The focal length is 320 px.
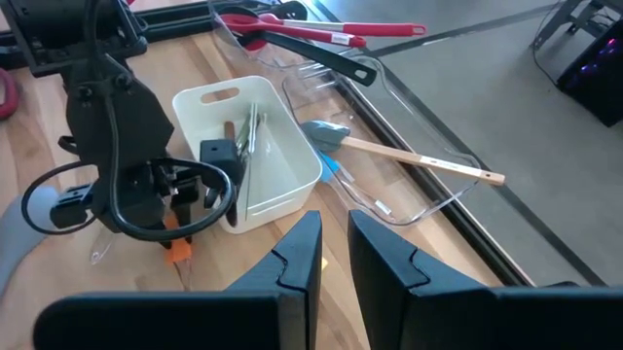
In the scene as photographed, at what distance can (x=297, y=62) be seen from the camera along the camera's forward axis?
611mm

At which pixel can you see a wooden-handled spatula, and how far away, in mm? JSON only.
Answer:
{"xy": [409, 157], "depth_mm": 419}

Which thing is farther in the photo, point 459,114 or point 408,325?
point 459,114

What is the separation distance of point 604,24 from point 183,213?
298.7 cm

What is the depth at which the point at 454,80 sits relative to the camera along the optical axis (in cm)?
209.3

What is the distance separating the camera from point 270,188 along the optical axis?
1.474 feet

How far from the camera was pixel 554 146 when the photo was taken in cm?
189.8

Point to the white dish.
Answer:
(254, 157)

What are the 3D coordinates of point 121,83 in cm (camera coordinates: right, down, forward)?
(-12.8, -6.0, 21.2)

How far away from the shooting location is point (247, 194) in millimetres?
436

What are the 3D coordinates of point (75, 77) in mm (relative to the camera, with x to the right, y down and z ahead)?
(-154, -63, 206)

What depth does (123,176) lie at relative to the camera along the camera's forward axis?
0.262m

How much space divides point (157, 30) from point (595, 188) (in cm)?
224.9

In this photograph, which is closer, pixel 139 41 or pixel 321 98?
pixel 139 41

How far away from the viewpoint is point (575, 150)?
1911 mm

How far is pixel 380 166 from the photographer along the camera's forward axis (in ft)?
1.652

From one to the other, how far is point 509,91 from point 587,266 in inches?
46.66

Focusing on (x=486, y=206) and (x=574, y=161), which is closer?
(x=486, y=206)

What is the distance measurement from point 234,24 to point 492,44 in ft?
8.231
